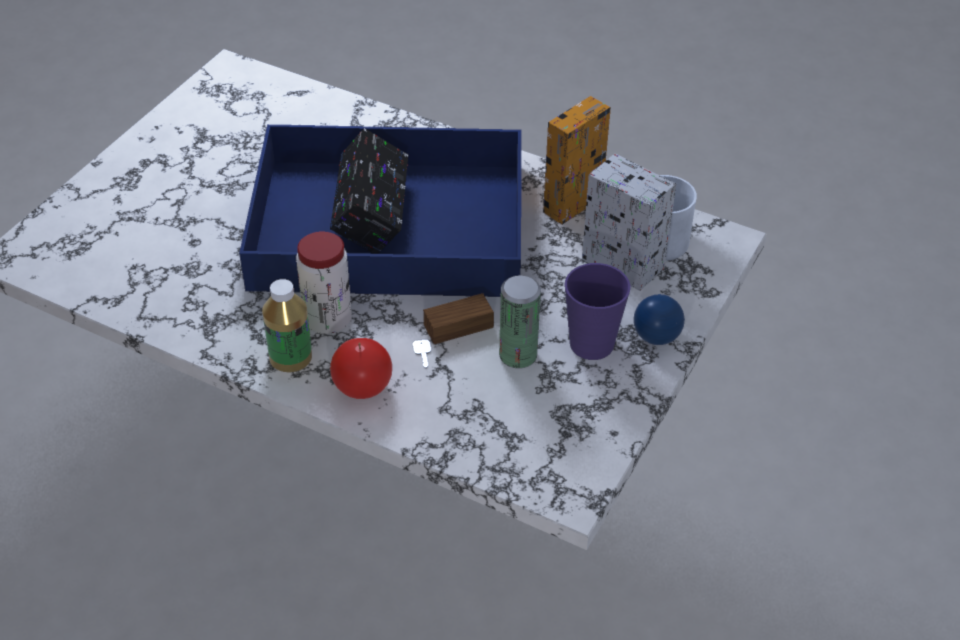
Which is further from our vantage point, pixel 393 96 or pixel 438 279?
pixel 393 96

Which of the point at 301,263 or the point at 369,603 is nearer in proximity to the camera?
the point at 301,263

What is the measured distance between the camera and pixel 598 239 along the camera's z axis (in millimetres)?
1987

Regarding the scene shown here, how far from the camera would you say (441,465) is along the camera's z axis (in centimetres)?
176.1

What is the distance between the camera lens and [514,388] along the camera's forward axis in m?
1.86

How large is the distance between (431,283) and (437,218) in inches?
6.61

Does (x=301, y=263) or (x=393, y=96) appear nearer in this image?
(x=301, y=263)

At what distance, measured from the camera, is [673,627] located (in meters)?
2.45

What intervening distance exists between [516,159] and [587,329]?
0.44m

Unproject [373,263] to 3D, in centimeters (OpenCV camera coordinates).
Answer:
(-15.2, -8.0, 193.9)

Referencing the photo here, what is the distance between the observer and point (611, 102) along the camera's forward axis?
3.56 meters

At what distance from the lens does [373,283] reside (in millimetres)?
1967

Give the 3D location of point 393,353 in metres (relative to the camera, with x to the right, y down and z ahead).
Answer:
(-0.121, 0.047, 1.900)

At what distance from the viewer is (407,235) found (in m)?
2.07

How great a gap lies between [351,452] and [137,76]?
4.707ft

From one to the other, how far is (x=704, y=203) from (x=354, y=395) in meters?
1.67

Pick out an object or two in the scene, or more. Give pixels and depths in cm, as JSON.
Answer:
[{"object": "box", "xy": [370, 192], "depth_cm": 200.5}, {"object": "cup", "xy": [595, 322], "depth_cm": 182.7}]

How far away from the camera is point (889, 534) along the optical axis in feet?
8.52
